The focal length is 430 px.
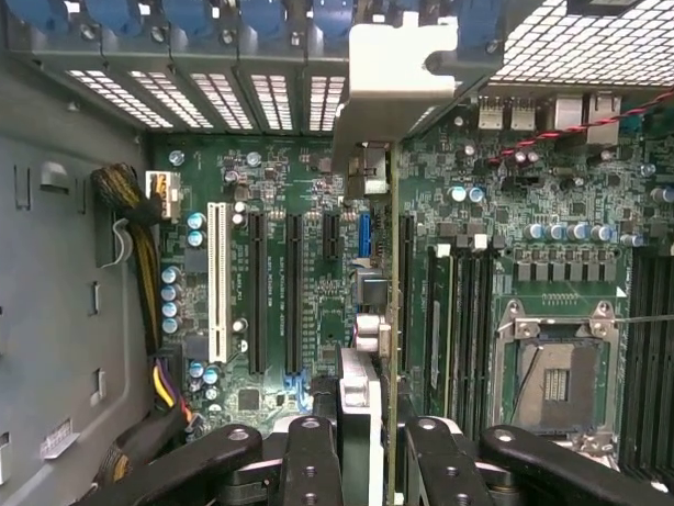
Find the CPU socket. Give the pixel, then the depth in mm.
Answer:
[554, 379], 257 mm

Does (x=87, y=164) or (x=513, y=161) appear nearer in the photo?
(x=87, y=164)

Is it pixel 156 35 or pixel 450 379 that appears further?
pixel 450 379

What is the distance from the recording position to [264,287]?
23.8cm

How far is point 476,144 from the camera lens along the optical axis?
246mm

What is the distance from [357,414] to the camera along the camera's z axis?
0.119 m

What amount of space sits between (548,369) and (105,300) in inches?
9.58

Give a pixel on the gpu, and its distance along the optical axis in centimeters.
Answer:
(391, 322), 13.1 centimeters

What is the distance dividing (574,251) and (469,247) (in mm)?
70

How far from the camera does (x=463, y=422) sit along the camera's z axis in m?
0.253

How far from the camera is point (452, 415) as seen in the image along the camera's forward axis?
0.251 metres

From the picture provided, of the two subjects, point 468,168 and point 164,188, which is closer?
point 164,188

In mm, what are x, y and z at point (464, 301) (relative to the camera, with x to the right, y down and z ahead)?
(74, 28, 249)

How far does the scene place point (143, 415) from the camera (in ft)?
0.759

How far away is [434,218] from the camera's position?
0.248 metres

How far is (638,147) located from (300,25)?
8.90 inches

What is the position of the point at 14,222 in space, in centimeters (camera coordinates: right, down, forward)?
(-10.0, -1.0, 13.2)

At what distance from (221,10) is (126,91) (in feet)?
0.199

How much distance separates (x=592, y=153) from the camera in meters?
0.246
